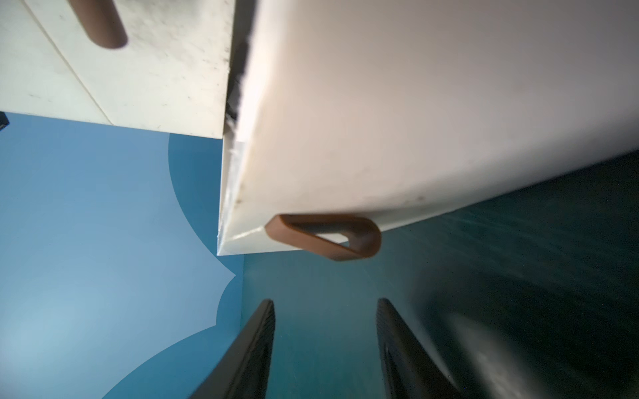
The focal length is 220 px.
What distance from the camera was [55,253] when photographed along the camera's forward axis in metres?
0.49

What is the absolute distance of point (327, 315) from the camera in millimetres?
165

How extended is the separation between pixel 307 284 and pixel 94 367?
66.4cm

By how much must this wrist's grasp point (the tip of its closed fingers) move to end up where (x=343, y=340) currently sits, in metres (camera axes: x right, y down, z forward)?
(0.011, 0.039, 0.049)

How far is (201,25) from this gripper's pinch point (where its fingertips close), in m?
0.14

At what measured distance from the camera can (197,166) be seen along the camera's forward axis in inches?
24.80

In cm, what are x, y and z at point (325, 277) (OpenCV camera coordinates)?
(0.5, 6.1, 17.0)

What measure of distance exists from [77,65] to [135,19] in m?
0.05

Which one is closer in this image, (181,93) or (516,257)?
(516,257)

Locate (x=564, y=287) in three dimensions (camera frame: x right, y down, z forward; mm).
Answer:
(62, 23, 56)

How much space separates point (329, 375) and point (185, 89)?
20.1 cm

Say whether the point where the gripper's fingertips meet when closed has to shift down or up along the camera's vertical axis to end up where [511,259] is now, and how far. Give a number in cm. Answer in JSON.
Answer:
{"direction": "up", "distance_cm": 3.2}

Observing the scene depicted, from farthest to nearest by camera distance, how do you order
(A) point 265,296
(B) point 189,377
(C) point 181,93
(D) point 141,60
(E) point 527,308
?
1. (B) point 189,377
2. (A) point 265,296
3. (C) point 181,93
4. (D) point 141,60
5. (E) point 527,308

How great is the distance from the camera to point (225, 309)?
0.64m

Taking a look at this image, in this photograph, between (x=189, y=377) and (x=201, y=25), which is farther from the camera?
(x=189, y=377)

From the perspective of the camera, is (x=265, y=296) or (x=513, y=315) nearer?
(x=513, y=315)

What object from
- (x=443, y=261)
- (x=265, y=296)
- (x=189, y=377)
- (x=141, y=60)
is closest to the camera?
(x=443, y=261)

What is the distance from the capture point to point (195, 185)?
624 millimetres

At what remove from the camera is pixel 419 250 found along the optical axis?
3.79 inches

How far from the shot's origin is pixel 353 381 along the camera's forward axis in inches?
5.15

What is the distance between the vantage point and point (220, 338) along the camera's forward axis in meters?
0.63

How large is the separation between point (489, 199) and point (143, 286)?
72.8 cm

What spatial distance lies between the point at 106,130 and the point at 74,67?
0.58 m

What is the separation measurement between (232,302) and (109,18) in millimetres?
696

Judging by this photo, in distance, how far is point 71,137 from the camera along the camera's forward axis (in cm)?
51.3

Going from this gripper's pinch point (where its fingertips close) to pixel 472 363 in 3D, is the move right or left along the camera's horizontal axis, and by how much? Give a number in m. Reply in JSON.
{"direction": "right", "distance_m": 0.046}

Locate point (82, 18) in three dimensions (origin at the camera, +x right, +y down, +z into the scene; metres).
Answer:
(-0.078, -0.053, 0.074)
